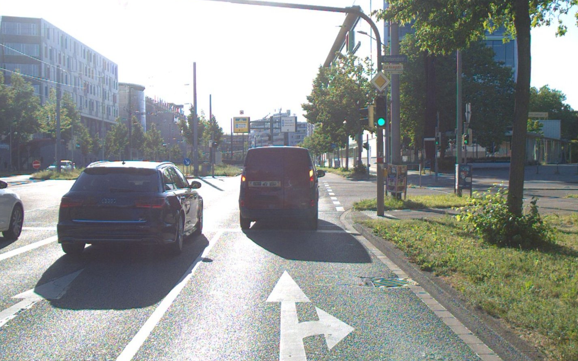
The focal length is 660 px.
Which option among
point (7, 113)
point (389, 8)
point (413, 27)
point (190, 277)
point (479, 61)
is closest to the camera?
point (190, 277)

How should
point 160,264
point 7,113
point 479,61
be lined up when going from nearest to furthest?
point 160,264 < point 479,61 < point 7,113

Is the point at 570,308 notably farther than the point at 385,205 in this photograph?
No

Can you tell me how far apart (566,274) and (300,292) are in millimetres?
3089

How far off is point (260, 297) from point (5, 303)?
2.71 meters

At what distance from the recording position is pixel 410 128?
224 feet

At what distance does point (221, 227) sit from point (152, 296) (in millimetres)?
7570

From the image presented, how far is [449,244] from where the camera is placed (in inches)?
407

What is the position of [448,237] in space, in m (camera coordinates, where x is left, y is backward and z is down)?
(-2.82, -11.62, 0.96)

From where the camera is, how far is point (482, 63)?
6749 centimetres

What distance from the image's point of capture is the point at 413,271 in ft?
29.2

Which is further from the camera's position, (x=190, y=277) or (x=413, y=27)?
(x=413, y=27)

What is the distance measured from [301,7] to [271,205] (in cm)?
628

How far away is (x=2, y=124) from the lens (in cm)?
7597

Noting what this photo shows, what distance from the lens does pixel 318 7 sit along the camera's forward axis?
57.9 ft

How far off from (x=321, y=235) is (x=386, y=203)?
7.48 meters

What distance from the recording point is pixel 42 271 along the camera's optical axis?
8.80 meters

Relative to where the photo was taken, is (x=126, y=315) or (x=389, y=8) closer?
(x=126, y=315)

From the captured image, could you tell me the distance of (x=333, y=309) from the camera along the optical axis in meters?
6.84

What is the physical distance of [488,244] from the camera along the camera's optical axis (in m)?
10.7

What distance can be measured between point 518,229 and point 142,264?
19.6 ft

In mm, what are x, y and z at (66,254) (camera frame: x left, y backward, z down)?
(3281, -9760, 1038)

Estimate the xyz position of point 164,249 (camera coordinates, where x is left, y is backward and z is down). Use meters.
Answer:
(1.78, -9.46, 0.95)
